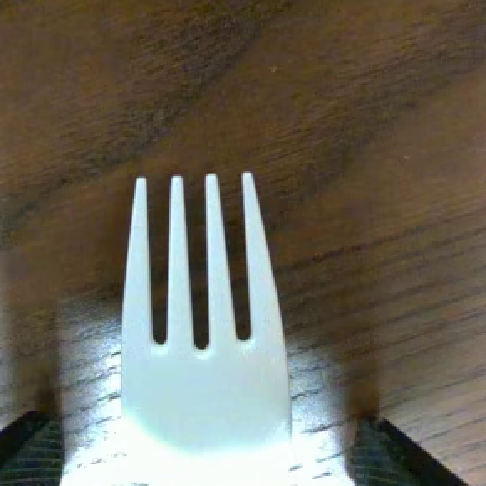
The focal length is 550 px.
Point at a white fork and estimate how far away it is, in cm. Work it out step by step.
Position in the image: (205, 396)
Opposite edges: (121, 372), (285, 364)
Apparent size = √((285 - 121)² + (372 - 364)²) = 164 px
True size ≈ 2.4 cm
Distance from the camera = focal length · true size / apparent size = 550 · 2.4 / 164 = 8.0 cm
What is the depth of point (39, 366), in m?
0.091
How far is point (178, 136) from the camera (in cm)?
7.8
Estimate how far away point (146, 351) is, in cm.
8.0
